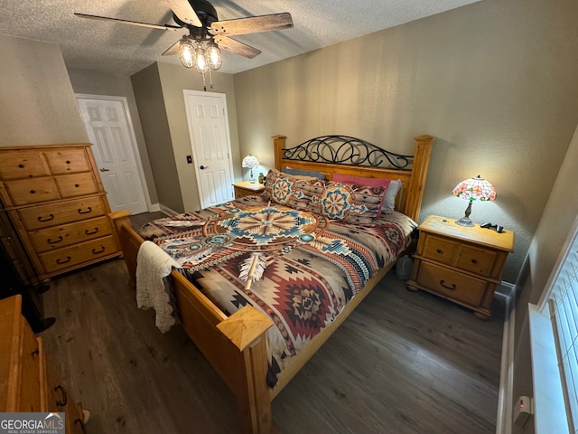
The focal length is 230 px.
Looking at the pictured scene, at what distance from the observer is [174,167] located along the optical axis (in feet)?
12.1

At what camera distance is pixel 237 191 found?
3842 millimetres

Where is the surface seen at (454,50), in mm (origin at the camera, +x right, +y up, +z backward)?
(1438, 1446, -1991)

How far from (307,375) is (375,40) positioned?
3.10m

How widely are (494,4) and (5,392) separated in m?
3.38

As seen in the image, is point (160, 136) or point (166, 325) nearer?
point (166, 325)

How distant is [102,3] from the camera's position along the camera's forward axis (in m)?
1.75

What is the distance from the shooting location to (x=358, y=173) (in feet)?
9.04

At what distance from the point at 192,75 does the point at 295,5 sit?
2.32 meters

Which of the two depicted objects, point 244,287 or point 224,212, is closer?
point 244,287

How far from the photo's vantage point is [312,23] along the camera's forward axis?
2189mm

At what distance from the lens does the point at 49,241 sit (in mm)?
2467

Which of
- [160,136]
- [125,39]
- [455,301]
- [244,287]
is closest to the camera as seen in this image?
[244,287]

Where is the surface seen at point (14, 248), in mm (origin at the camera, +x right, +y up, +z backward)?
(-2665, -303, -2230)

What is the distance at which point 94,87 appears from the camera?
3.60 meters

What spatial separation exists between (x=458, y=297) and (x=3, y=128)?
4.58 meters

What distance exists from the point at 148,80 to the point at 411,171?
392cm

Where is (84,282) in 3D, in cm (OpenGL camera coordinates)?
(-223, -71, -250)

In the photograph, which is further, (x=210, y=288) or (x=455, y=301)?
(x=455, y=301)

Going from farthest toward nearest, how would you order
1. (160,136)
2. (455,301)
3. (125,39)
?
(160,136) → (125,39) → (455,301)

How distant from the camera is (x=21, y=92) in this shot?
2.31 m

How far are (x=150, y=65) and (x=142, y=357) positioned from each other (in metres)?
3.74

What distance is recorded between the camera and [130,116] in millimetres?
4000
